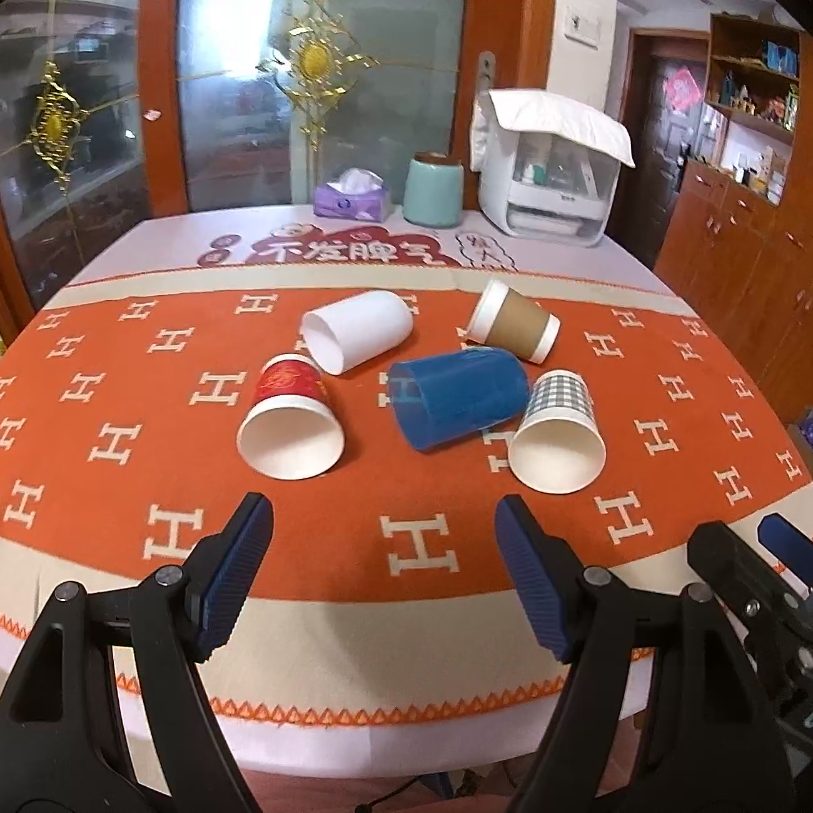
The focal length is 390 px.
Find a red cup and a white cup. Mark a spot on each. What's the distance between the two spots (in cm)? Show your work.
Red cup: at (291, 410), depth ≈ 24.6 cm
White cup: at (358, 330), depth ≈ 34.1 cm
Gap in the image plane ≈ 7.7 cm
Depth gap = 34.1 - 24.6 = 9.5 cm
Distance = √(gap in the image plane² + depth gap²) = √(7.7² + 9.5²) = 12.2 cm
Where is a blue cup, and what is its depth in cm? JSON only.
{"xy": [461, 398], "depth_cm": 28.0}
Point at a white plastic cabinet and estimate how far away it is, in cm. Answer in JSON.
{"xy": [549, 182], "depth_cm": 60.6}
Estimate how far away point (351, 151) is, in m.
0.734
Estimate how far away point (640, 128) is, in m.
2.292
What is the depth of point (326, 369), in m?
0.365
